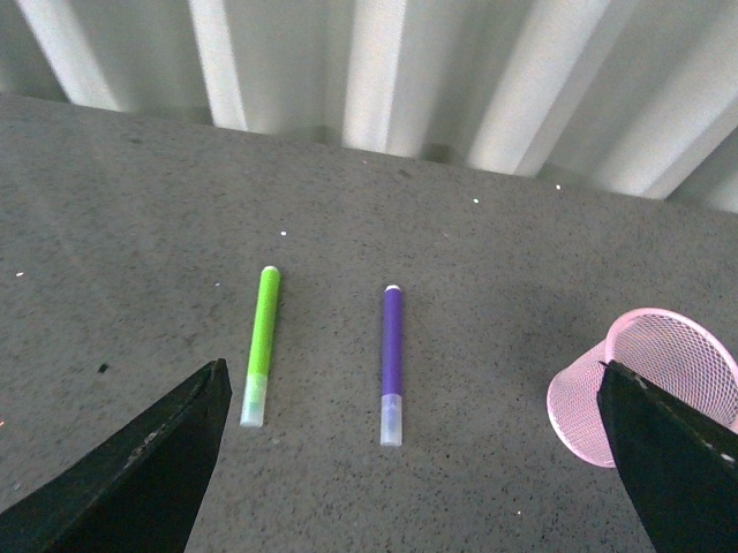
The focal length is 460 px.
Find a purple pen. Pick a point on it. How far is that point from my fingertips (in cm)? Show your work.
Where the fingertips would meet: at (409, 380), depth ~ 10.2 cm
Purple pen: at (390, 437), depth ~ 32.6 cm
Forward = object depth - fingertip depth = 32.6 - 10.2 = 22.4 cm
Right of the fingertips ~ 0.6 cm
Down from the fingertips ~ 8.8 cm
Straight-line distance = sqrt(forward**2 + right**2 + down**2) = sqrt(22.4**2 + 0.6**2 + 8.8**2) = 24.1 cm
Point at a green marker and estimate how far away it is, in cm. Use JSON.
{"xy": [255, 396], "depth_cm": 33.0}
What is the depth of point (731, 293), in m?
0.460
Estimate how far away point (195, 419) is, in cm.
8.2
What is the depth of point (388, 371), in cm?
35.4
